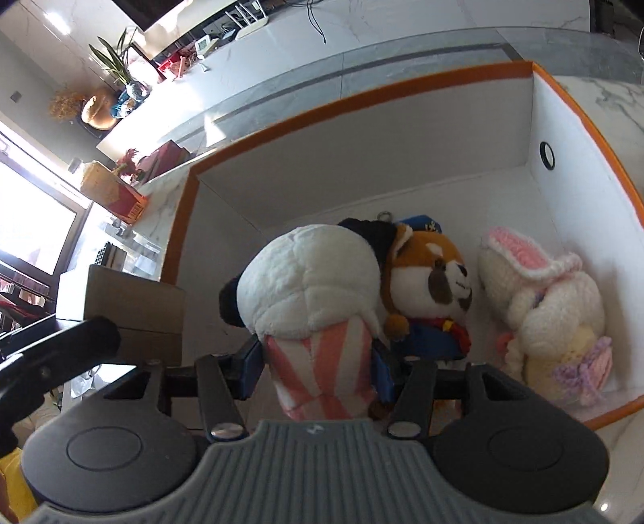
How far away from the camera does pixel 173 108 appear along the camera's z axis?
1559mm

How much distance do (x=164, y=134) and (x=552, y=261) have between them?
223.7 cm

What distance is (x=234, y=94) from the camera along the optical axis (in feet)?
4.89

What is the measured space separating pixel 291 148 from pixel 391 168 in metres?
0.09

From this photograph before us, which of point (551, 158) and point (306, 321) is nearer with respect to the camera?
point (306, 321)

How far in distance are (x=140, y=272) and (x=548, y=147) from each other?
21.05 inches

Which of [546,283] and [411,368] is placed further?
[546,283]

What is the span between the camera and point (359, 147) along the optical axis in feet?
0.72

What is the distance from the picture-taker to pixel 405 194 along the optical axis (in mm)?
264

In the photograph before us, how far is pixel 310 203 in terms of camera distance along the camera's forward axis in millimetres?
284

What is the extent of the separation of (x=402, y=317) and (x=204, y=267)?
15.9 cm

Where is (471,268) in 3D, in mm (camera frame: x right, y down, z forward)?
(120, -3, 212)

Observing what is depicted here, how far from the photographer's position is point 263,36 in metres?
1.14

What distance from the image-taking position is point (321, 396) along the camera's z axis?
0.366 feet

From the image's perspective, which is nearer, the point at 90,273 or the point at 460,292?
the point at 90,273

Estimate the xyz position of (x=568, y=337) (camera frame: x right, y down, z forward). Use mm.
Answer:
(121, 32, 106)

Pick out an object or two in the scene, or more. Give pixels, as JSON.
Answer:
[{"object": "orange box", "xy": [583, 121]}]

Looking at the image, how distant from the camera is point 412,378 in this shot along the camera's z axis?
0.08 m
